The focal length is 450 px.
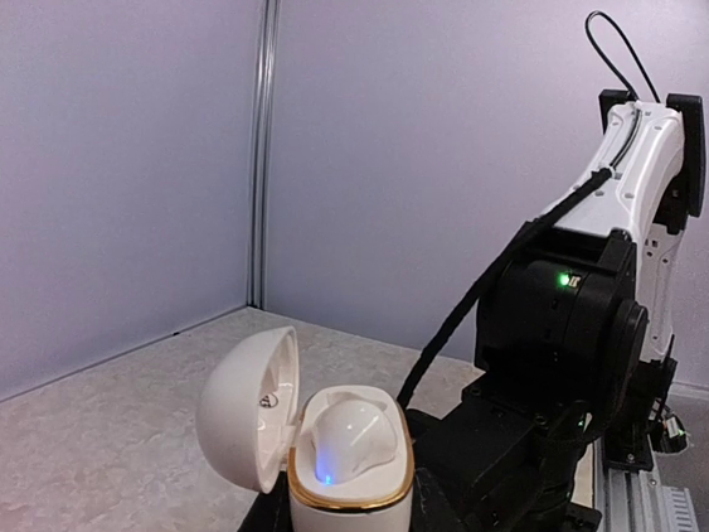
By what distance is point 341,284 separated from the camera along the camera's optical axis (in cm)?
93.6

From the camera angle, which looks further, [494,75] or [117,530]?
[494,75]

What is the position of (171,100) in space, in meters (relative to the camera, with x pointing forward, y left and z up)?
(0.715, 0.326, 0.298)

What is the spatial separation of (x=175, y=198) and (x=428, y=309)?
526 mm

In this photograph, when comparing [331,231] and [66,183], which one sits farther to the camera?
[331,231]

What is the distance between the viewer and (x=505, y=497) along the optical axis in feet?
0.564

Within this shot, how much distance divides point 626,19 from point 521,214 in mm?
417

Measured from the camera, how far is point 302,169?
92.8 cm

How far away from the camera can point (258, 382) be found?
8.0 centimetres

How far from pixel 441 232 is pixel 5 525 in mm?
793

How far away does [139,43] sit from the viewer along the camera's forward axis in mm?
619

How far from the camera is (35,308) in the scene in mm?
539

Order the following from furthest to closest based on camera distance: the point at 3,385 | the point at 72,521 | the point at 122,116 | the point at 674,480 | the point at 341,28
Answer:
the point at 341,28 > the point at 122,116 > the point at 3,385 > the point at 674,480 > the point at 72,521

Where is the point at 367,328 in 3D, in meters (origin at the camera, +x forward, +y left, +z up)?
(0.928, -0.027, -0.131)

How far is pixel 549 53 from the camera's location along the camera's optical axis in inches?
26.31

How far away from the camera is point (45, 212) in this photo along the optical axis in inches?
21.09

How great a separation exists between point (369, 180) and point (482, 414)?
0.716 meters

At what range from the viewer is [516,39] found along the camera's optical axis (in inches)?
27.04

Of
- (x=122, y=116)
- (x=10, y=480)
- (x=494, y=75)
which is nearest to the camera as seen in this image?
(x=10, y=480)

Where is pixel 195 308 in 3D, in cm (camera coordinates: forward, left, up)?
(86.4, 32.2, -8.6)

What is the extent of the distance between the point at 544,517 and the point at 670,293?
1.007 ft

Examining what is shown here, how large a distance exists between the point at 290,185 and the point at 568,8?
2.198 feet

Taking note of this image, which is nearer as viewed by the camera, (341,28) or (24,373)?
(24,373)
